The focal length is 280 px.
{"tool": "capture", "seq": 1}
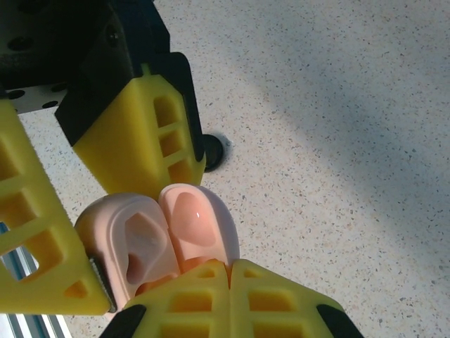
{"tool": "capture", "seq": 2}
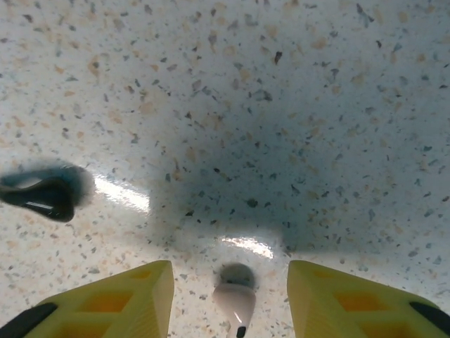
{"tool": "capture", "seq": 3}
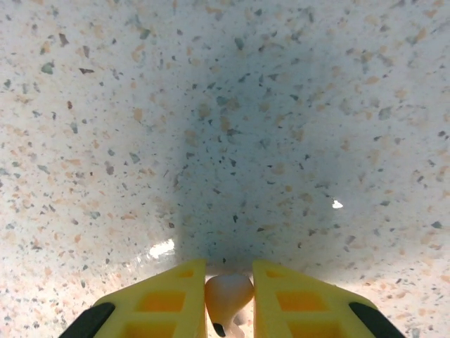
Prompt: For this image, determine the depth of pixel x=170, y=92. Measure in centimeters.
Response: 8

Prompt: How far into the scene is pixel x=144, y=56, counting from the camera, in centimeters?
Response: 8

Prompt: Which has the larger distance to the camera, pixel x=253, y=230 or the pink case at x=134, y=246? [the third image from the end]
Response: pixel x=253, y=230

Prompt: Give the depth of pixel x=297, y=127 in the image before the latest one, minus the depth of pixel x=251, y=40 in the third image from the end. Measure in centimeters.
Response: -31

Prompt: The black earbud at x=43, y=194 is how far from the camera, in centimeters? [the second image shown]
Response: 9

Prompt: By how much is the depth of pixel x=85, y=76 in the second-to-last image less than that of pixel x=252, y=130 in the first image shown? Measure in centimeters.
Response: 27

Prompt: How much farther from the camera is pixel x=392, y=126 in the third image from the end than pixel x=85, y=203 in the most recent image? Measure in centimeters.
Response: 24

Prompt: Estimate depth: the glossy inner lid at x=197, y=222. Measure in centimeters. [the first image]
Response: 9

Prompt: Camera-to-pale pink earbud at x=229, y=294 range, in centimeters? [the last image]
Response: 8

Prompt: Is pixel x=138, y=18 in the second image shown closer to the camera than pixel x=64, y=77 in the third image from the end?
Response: Yep

